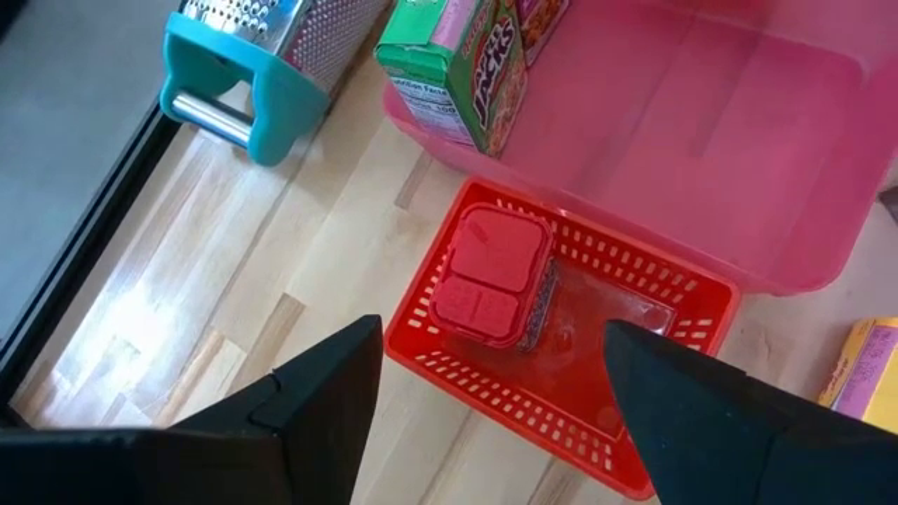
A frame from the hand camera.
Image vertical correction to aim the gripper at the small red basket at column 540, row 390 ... down
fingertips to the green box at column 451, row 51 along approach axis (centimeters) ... 13.0
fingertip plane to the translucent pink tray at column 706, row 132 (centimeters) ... 20.5
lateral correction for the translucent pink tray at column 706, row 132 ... right
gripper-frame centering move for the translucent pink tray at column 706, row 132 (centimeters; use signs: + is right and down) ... 15.2, -3.2
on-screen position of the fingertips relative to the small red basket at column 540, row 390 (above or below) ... above
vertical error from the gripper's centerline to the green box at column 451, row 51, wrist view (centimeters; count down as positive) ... -7.3
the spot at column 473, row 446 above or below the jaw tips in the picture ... below
